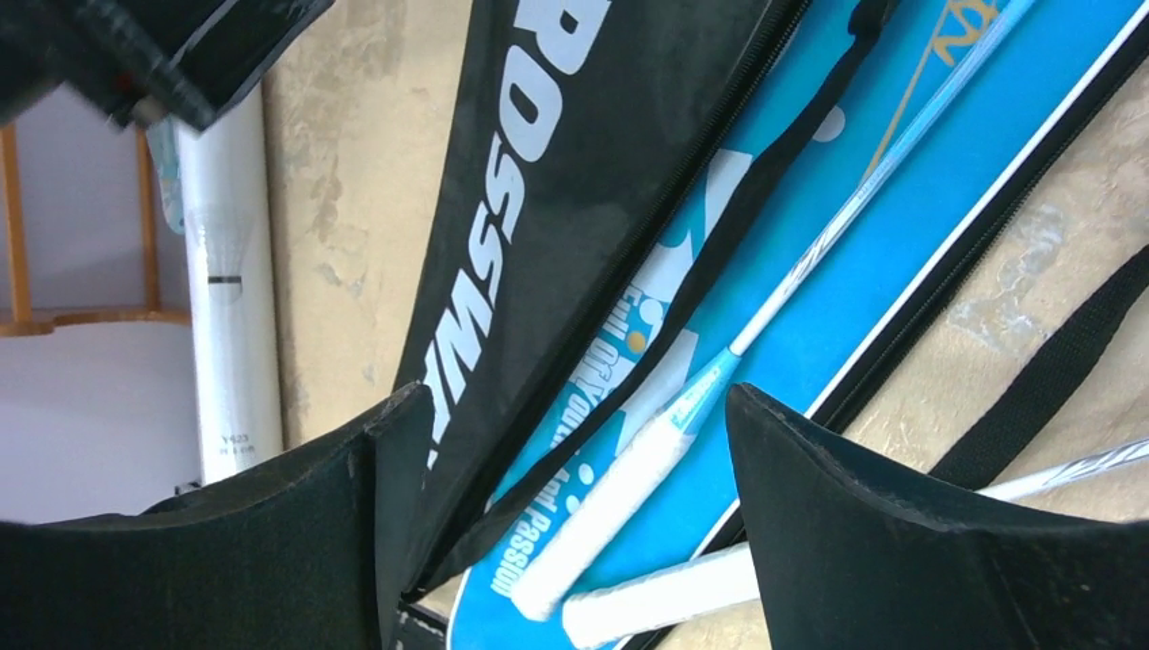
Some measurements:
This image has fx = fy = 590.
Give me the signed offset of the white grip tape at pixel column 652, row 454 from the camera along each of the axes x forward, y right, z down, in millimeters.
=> (294, 33, 60)
